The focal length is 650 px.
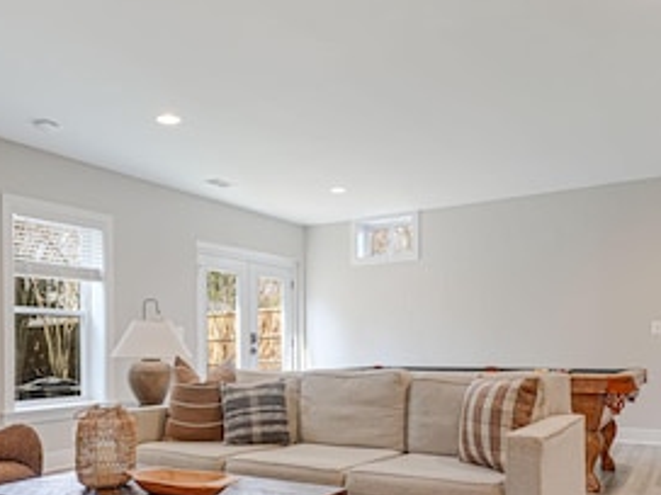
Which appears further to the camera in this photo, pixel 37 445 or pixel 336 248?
pixel 336 248

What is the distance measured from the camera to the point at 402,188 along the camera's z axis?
671cm

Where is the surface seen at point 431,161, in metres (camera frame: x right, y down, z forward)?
(0.87, -0.70, 5.81)

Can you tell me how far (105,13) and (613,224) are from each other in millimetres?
5221

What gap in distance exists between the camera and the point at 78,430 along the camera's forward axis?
2.35 meters

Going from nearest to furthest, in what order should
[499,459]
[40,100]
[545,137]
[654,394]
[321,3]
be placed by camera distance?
1. [499,459]
2. [321,3]
3. [40,100]
4. [545,137]
5. [654,394]

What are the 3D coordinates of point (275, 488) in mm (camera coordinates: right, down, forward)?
(-208, 919, 2328)

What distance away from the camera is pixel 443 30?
3.47 meters

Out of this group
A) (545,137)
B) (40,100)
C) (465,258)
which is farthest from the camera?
(465,258)

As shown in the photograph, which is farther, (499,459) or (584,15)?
(584,15)

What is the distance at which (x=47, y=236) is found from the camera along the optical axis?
532cm

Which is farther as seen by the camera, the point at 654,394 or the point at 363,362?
the point at 363,362

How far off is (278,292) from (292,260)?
1.52 feet

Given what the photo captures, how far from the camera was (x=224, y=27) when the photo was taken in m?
3.43

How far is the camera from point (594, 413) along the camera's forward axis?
168 inches

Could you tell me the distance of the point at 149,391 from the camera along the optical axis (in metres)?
4.20

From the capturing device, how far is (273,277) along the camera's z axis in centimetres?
805

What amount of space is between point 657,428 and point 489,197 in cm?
288

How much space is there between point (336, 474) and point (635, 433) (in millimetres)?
4640

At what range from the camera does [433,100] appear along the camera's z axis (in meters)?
4.40

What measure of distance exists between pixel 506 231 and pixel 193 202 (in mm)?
3373

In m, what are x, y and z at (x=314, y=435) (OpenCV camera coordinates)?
(-0.09, 1.07, 3.51)

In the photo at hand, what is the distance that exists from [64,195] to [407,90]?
297 centimetres
